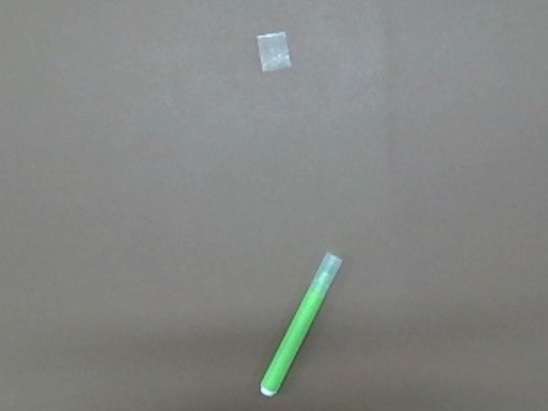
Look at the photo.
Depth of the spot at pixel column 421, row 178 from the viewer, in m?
approx. 0.57 m

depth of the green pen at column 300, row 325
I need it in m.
approx. 0.57 m

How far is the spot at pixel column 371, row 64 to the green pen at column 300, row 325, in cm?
approx. 22 cm

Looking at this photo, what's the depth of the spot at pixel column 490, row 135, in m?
approx. 0.57 m

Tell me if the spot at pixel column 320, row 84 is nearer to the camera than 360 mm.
no

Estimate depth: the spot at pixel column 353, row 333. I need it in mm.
approx. 582 mm

